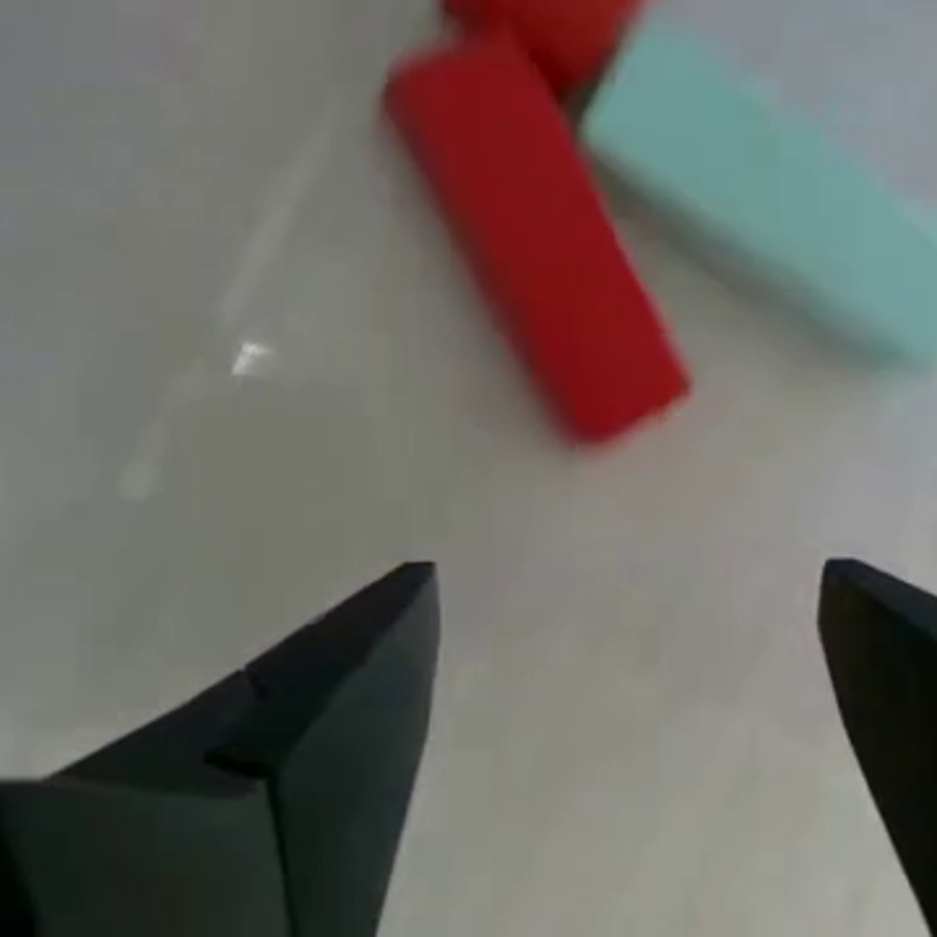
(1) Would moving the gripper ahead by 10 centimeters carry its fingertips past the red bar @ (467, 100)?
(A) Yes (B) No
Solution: (A)
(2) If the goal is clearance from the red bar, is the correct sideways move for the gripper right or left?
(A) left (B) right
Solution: (B)
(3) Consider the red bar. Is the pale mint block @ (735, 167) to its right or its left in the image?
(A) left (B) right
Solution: (B)
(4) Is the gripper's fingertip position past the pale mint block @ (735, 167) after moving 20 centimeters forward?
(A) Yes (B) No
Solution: (A)
